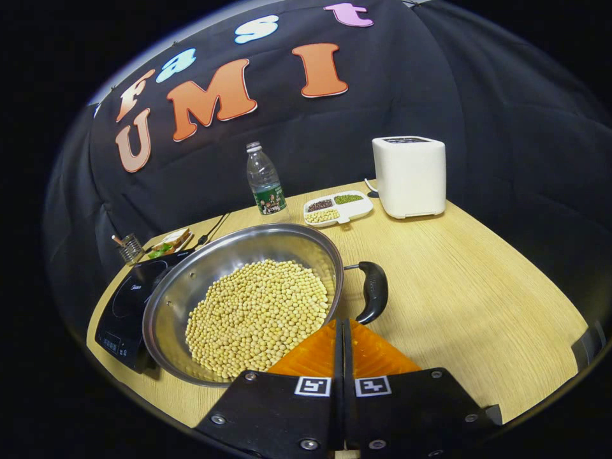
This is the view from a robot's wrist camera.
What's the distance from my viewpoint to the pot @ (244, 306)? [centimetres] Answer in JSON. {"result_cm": 23.7}
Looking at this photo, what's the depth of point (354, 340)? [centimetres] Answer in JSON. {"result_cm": 10.2}
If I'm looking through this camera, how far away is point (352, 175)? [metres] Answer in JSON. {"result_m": 0.676}
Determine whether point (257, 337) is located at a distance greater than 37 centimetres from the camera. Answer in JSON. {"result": false}
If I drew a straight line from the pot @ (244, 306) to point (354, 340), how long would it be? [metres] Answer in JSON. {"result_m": 0.176}
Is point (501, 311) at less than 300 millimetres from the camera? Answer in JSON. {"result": true}
